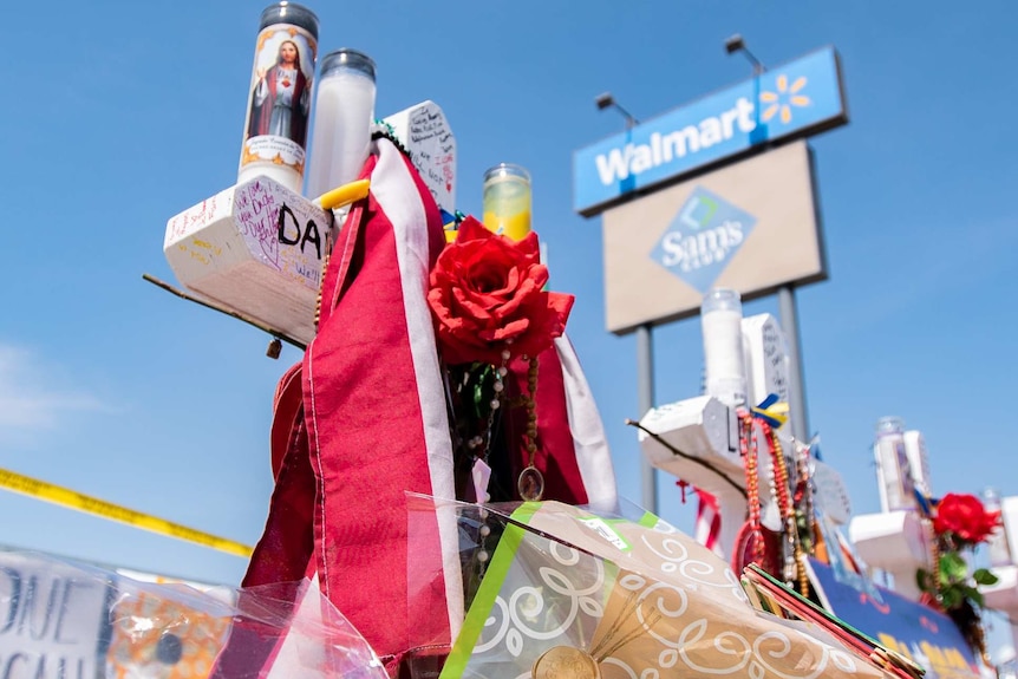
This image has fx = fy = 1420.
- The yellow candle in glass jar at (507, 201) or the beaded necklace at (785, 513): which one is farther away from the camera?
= beaded necklace
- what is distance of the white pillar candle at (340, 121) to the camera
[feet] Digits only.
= 5.3
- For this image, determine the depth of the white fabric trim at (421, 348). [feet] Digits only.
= 4.6
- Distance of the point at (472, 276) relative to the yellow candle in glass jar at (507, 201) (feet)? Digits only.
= 1.2
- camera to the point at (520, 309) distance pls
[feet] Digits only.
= 4.8
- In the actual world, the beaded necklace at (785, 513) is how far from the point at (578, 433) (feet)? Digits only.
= 2.5
